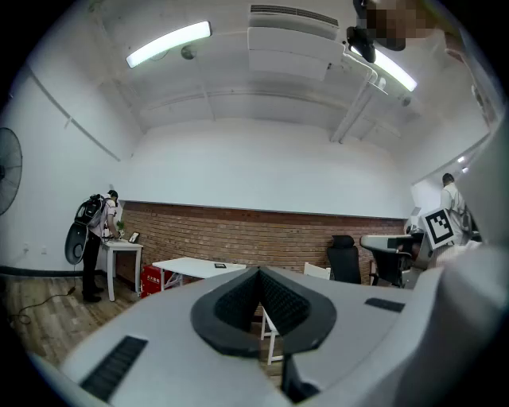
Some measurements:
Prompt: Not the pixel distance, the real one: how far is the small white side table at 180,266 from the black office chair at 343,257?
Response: Close to 175.5 cm.

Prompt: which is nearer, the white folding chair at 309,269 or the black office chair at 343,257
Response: Pretty sure it's the white folding chair.

